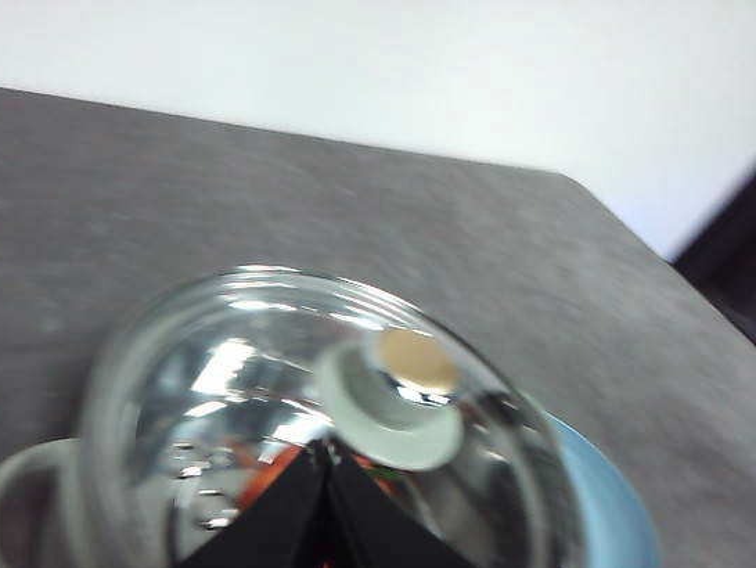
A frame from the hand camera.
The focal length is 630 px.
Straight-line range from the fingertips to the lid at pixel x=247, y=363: 9 inches.
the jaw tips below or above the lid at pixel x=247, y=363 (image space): Below.
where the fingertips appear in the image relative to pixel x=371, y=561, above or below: Above.
